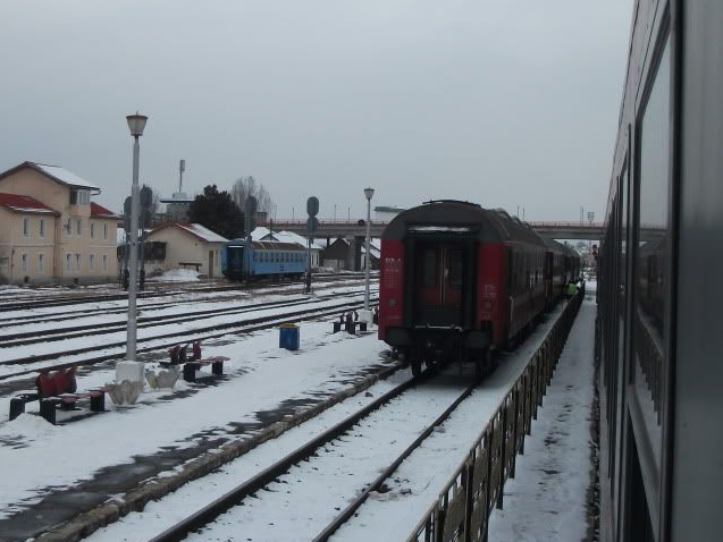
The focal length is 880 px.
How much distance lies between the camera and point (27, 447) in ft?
36.5

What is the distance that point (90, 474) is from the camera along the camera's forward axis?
32.5 ft

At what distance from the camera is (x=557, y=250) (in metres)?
36.9

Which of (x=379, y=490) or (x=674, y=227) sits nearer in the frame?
(x=674, y=227)

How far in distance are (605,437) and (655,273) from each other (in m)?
6.44

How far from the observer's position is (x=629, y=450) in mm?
3136

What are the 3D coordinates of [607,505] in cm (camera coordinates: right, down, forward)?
(171, 163, 616)

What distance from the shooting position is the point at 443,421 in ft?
46.6

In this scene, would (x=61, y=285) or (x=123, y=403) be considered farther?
(x=61, y=285)

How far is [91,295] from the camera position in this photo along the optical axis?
140 ft

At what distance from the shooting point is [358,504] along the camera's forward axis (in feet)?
30.3

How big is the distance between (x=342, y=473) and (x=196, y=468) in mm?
1726

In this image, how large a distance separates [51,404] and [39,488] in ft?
10.9

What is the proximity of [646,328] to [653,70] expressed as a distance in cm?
79

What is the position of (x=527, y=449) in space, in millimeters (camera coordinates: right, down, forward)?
(2413, 2606, 12860)

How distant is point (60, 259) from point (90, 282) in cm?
257

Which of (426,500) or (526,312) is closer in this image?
(426,500)

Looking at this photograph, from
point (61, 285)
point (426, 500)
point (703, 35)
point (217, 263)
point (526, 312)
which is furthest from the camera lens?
point (217, 263)

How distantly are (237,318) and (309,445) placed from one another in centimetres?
2039

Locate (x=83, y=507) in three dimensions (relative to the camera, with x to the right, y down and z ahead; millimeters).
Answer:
(-2750, 2338, 8632)

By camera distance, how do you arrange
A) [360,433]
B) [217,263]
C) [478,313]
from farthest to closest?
[217,263], [478,313], [360,433]

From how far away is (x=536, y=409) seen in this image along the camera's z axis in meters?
15.6

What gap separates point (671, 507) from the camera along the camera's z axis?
1.67m
